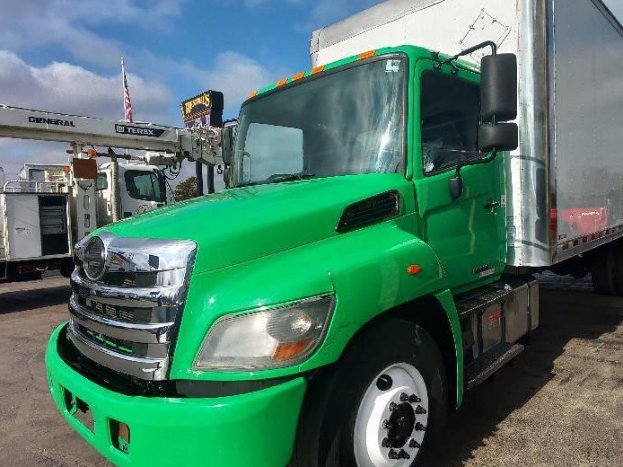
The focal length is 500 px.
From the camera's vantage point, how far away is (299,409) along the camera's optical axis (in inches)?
81.0

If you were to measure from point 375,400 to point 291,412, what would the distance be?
59cm

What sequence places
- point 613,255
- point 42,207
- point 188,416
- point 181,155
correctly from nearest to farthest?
point 188,416, point 613,255, point 42,207, point 181,155

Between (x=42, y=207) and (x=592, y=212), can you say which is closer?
(x=592, y=212)

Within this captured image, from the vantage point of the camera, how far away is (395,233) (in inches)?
107

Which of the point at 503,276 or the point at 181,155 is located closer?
the point at 503,276

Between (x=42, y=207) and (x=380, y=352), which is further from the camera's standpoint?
(x=42, y=207)

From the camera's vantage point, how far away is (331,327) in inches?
84.1

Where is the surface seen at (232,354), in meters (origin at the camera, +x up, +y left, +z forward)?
(-0.50, 0.32, 2.06)

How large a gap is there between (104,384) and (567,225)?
3.96 meters

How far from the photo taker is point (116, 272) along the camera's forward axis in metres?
2.41

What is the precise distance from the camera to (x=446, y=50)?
434cm

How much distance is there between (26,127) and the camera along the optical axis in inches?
361

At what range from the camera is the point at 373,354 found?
2.37 metres

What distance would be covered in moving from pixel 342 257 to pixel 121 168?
927cm

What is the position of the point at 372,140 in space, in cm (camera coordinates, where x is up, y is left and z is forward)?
(57, -38, 303)

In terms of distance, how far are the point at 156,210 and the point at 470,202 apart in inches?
83.7

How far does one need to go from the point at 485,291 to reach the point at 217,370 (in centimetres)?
252

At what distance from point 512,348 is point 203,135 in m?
9.47

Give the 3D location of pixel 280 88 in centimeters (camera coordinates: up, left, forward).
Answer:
(108, 23, 371)

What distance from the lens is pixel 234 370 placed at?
204 centimetres

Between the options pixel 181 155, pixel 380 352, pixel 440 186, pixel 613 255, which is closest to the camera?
pixel 380 352

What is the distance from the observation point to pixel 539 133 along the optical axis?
152 inches
